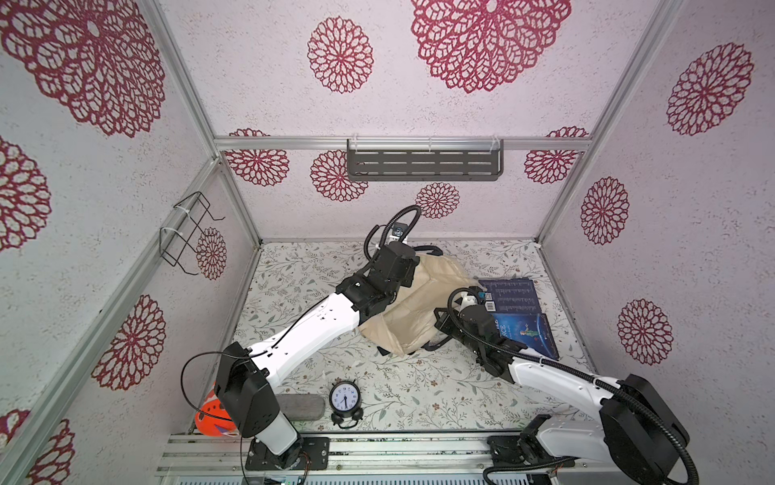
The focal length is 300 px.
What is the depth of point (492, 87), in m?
0.843
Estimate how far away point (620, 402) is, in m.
0.436
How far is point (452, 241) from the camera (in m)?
1.245
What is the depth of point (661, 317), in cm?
74.8
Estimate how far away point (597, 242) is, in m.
0.968
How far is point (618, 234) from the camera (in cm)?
88.2
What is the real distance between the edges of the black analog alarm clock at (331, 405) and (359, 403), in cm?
7.7
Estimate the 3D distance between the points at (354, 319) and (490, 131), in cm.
76.5
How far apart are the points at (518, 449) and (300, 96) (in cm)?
110.7
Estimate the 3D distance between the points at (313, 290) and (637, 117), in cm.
108.8
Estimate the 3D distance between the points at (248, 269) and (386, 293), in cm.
84.8
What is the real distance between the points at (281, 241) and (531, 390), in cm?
103.6
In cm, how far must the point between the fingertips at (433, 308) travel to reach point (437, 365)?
18.7
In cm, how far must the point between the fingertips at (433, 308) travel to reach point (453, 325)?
19.5
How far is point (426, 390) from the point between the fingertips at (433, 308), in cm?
23.7
